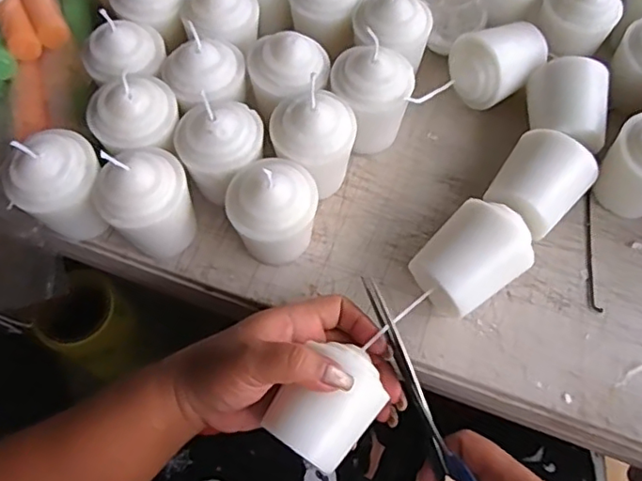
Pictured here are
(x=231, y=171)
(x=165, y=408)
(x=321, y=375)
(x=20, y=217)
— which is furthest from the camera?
(x=20, y=217)

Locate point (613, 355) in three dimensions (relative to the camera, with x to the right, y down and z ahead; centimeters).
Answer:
(19.0, 7.5, 37.4)

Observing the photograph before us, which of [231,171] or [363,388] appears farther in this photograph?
[231,171]

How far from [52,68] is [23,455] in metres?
0.29

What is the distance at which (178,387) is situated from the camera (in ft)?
1.08

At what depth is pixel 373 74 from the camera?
0.39 meters

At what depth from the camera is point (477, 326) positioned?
0.38 m

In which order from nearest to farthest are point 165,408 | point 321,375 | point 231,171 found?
point 321,375 < point 165,408 < point 231,171

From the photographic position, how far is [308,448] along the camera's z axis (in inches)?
12.32

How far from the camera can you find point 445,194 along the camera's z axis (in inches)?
16.74

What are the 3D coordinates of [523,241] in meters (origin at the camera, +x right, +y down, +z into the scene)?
(0.126, 0.001, 0.359)

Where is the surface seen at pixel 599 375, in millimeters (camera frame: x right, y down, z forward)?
(178, 86, 368)

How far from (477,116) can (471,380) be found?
0.21 m

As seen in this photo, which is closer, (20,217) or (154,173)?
(154,173)

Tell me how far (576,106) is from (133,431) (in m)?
0.36

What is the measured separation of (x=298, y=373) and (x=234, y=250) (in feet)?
0.45

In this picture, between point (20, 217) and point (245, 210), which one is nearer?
point (245, 210)

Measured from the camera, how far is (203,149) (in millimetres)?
368

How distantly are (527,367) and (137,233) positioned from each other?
0.863ft

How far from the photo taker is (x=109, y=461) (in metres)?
0.33

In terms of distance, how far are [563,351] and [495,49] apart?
22.1 cm

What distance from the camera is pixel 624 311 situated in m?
0.39

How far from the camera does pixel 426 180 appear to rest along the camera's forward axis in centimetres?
43.1
